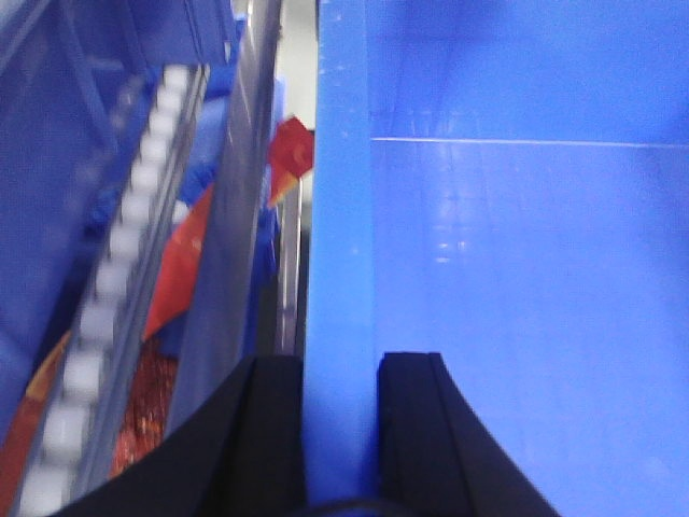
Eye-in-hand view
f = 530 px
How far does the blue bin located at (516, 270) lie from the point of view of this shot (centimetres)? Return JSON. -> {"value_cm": 29.3}
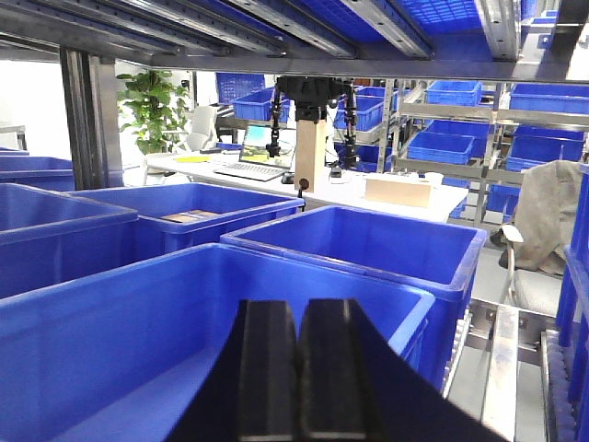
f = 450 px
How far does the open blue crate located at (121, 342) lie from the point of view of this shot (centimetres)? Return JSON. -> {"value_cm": 49.7}
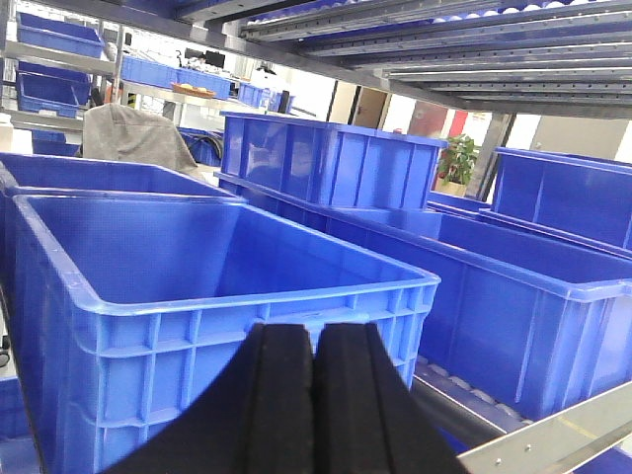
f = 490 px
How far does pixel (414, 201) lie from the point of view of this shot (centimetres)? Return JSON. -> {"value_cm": 106.3}
